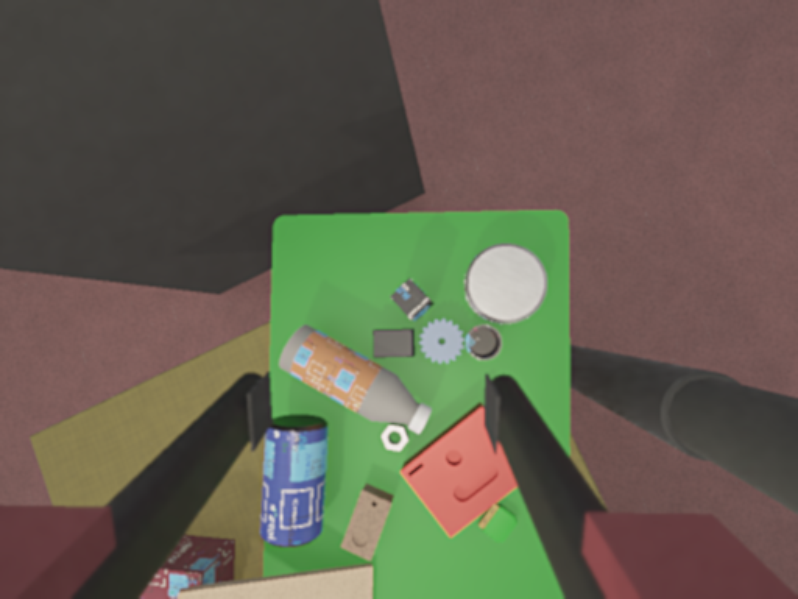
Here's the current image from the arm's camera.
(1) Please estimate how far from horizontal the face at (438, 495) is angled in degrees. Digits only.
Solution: 0
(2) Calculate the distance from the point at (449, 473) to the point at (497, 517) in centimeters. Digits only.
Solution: 7.6
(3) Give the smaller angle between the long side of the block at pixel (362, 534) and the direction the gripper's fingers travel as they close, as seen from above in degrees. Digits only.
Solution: 70
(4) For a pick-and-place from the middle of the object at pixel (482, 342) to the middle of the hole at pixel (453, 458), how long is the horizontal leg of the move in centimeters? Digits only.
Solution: 12.5
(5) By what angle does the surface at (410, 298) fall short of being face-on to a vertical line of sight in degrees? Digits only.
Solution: 0
